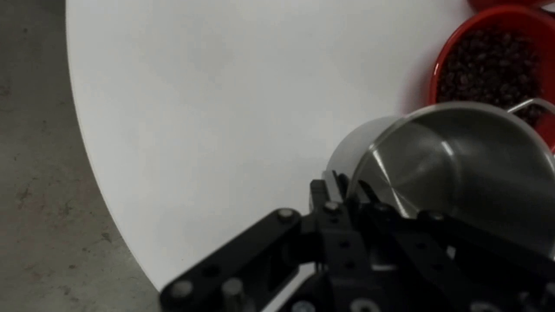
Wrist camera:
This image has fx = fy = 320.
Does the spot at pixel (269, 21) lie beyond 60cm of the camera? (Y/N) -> N
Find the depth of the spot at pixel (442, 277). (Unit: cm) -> It's about 8.5cm away.
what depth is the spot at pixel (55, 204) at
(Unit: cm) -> Roughly 102.0cm.
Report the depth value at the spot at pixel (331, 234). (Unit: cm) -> 10.4cm from the camera.
